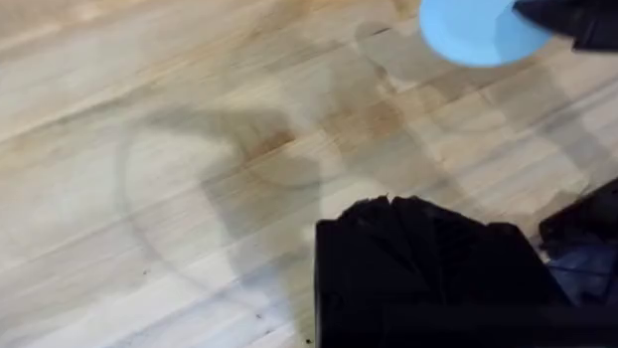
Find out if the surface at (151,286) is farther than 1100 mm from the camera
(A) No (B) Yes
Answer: A
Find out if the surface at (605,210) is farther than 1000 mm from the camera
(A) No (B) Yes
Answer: A
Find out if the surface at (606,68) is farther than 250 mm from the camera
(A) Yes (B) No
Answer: A
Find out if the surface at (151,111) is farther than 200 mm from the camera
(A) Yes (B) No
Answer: A
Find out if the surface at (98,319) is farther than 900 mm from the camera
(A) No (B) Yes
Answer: A
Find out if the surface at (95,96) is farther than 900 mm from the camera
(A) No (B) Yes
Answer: A
